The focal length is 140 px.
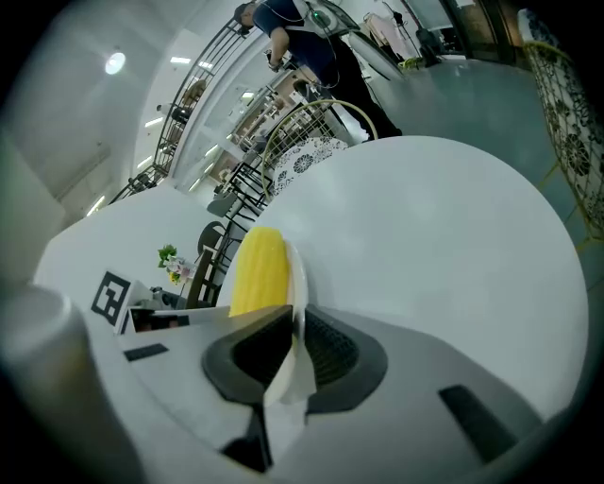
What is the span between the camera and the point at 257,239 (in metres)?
0.14

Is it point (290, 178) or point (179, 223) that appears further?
point (179, 223)

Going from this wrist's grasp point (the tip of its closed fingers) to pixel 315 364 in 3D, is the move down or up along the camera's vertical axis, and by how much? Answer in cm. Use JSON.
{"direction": "down", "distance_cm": 3.9}

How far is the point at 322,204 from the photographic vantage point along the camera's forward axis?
0.20 meters

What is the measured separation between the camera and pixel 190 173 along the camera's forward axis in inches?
163.27

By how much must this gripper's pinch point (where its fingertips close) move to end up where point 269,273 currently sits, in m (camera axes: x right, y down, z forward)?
(-0.021, -0.021, 0.020)

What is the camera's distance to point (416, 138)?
4.97 inches

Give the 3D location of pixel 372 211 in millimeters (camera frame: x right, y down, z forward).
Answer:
(77, -29, 142)

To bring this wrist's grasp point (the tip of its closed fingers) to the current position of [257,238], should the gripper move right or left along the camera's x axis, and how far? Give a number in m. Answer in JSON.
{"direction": "left", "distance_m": 0.037}

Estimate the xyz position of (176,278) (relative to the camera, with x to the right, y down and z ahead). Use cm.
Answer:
(-108.8, 35.5, 100.1)

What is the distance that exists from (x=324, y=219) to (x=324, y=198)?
0.124ft

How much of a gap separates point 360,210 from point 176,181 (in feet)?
21.28

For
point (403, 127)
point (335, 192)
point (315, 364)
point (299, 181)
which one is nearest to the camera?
point (315, 364)

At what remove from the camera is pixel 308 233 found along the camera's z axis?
20.2 centimetres

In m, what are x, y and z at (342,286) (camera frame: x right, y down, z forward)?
(0.041, 0.048, 0.133)

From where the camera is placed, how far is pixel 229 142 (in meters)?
3.58

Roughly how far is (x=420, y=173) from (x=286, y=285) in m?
0.17

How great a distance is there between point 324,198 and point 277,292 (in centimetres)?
15.0

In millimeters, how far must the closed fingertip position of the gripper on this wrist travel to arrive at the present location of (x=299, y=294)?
11

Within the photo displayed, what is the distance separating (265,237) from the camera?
0.462 feet

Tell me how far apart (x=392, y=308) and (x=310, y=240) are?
4.95 inches

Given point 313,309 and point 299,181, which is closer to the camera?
point 313,309

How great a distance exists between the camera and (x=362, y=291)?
11.6 centimetres

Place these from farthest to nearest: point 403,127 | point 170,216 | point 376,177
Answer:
1. point 170,216
2. point 403,127
3. point 376,177

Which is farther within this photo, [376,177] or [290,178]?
[290,178]

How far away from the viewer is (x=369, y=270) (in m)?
0.12

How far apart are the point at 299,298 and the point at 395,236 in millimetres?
100
